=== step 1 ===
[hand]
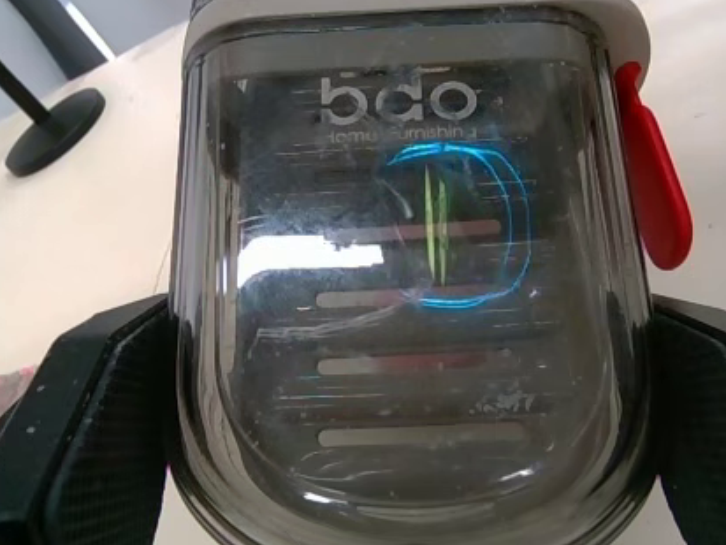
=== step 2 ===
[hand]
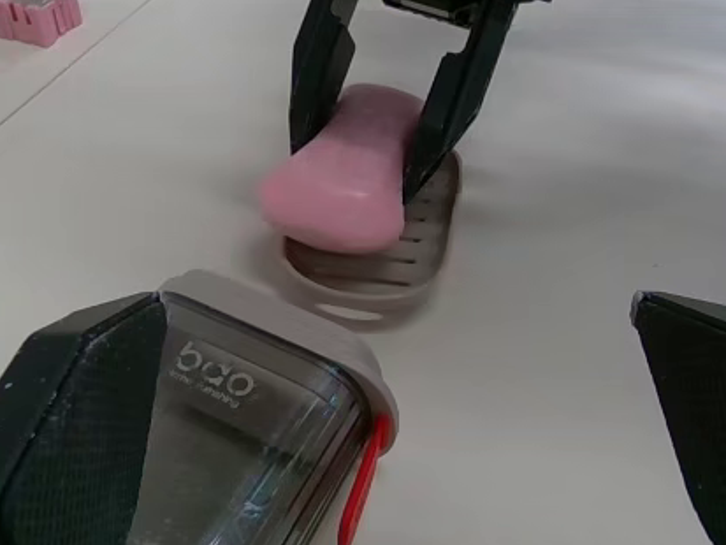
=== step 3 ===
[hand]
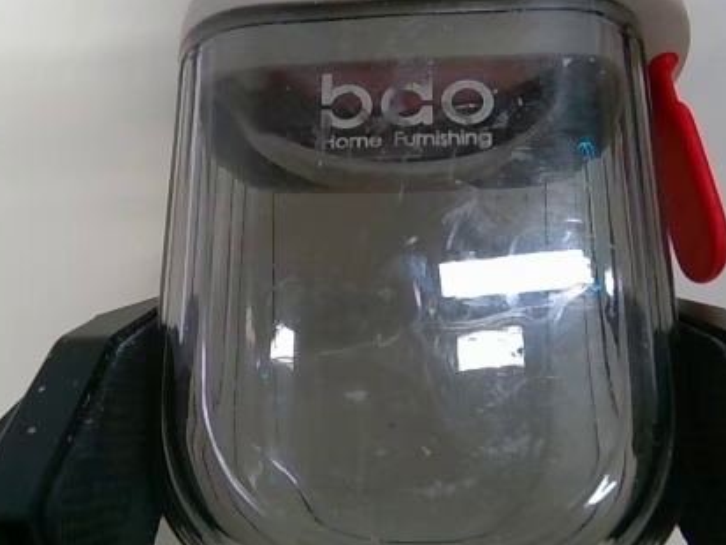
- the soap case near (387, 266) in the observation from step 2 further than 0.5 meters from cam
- No.
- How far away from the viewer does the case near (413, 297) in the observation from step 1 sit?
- Approx. 0.089 meters.
